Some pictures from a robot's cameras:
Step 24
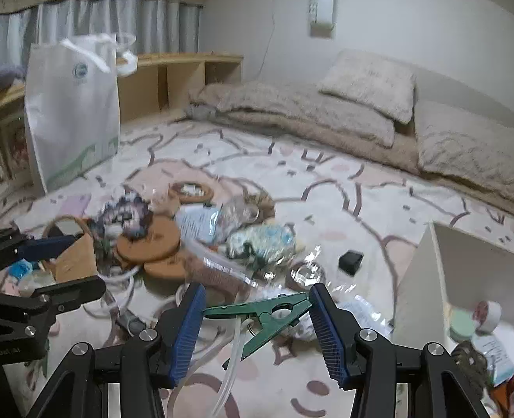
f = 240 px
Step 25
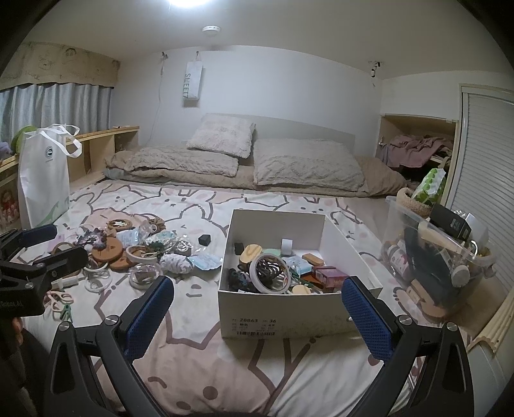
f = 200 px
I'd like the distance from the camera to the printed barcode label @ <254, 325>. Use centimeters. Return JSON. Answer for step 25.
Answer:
{"result_cm": 27.4}
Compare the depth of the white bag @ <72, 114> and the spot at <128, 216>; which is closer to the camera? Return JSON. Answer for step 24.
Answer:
{"result": "spot at <128, 216>"}
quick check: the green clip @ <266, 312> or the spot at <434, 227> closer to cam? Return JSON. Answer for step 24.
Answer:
{"result": "green clip @ <266, 312>"}
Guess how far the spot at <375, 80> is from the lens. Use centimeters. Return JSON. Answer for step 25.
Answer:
{"result_cm": 111.0}
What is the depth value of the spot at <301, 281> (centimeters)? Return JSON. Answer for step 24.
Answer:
{"result_cm": 26.2}
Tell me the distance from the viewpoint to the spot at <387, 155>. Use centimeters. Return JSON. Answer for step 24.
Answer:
{"result_cm": 68.8}
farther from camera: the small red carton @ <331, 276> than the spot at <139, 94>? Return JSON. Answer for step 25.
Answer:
{"result": false}
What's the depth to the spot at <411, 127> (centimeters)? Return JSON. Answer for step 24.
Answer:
{"result_cm": 77.7}
